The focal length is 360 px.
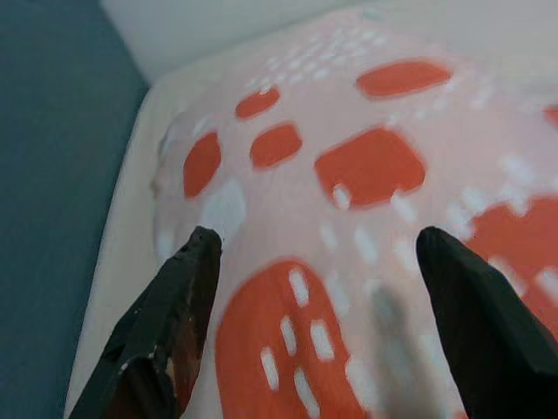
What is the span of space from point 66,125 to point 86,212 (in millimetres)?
126

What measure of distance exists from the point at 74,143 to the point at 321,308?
1.554 feet

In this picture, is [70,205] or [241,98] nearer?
[241,98]

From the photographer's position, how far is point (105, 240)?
1.619ft

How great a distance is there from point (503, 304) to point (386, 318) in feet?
0.232

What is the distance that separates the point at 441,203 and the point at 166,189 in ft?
0.802

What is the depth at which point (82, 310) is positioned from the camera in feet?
1.350

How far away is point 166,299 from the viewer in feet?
0.240

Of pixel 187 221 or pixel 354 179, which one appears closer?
pixel 354 179

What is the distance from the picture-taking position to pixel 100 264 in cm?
46.7

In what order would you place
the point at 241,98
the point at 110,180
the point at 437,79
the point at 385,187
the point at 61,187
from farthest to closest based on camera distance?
the point at 110,180, the point at 61,187, the point at 241,98, the point at 437,79, the point at 385,187

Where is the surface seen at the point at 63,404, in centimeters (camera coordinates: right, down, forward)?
(-21.4, 19.1, 35.0)

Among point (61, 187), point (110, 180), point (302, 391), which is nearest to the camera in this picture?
point (302, 391)

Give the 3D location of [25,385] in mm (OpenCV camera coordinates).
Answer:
(-229, 157, 321)

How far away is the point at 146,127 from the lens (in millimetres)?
699

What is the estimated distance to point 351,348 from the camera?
0.448 feet

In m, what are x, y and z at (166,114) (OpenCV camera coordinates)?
(-0.230, -0.188, 0.710)

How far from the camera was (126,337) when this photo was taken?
0.066m

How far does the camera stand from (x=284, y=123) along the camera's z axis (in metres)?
0.256

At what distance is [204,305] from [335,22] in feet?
1.300

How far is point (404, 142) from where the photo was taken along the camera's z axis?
19.0 cm

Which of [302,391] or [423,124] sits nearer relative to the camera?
[302,391]

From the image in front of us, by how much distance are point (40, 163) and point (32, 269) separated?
13.0 cm
